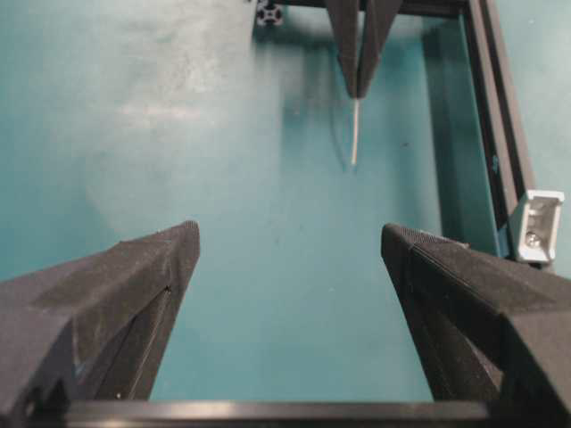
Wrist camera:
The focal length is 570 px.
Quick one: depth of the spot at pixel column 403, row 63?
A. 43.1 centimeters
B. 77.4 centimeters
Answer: A
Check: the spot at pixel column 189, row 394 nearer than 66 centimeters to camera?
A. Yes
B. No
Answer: A
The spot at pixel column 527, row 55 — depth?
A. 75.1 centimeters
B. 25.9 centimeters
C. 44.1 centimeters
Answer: C
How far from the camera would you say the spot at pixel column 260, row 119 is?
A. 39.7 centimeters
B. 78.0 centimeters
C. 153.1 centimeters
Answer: A
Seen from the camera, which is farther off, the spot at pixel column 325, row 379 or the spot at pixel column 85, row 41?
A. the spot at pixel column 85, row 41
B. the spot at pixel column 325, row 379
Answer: A
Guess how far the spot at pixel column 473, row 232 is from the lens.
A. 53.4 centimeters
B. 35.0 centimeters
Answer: B
